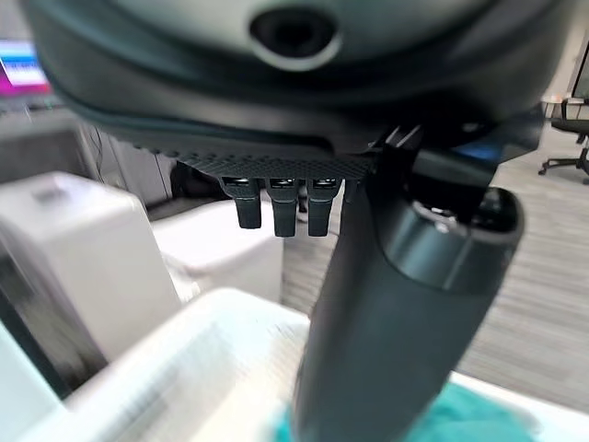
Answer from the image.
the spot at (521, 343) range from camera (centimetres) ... 87
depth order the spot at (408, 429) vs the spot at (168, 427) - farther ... spot at (168, 427)
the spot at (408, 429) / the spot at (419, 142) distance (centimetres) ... 8
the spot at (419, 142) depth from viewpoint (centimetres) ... 6
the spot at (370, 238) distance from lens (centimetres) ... 7
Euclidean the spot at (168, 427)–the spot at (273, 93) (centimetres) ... 35
